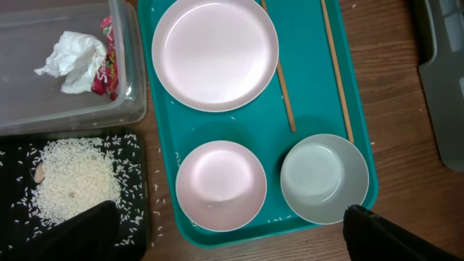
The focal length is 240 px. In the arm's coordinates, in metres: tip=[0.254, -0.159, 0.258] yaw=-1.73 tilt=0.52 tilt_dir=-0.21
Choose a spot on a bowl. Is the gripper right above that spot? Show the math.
Bowl: pixel (221, 183)
Where the gripper would land: (226, 165)
Gap right in the image ≈ -0.007 m
Gap up in the image ≈ -0.026 m
Image right, in the arm's axes = (cos(yaw), sin(yaw)) = (cos(-1.73), sin(-1.73)) = (-0.159, -0.987)
Image up, in the arm's axes = (-sin(yaw), cos(yaw)) = (0.987, -0.159)
Move = gap right × image right + gap up × image up = -0.007 × (-0.159, -0.987) + (-0.026) × (0.987, -0.159) = (-0.025, 0.011) m
Goal = tip + move = (0.254, -0.159) + (-0.025, 0.011) = (0.229, -0.148) m
Distance to move = √((-0.025)² + 0.011²) = 0.027 m
Lined up (within 0.02 m)? 0.027 ≥ 0.02, so no
